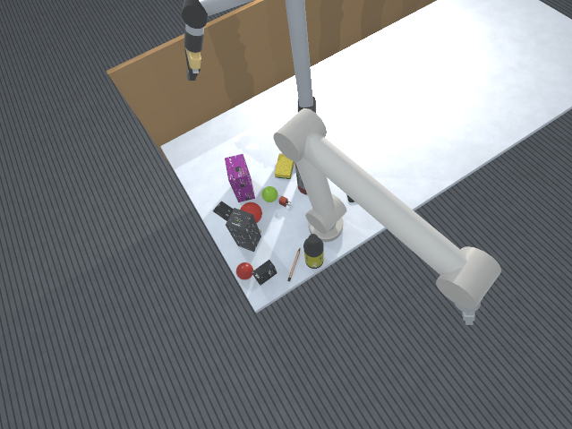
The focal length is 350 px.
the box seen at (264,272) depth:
1.13 m
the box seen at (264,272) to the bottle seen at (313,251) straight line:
0.18 m
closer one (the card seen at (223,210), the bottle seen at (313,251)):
the bottle
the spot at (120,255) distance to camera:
2.28 m
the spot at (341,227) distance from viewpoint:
1.23 m
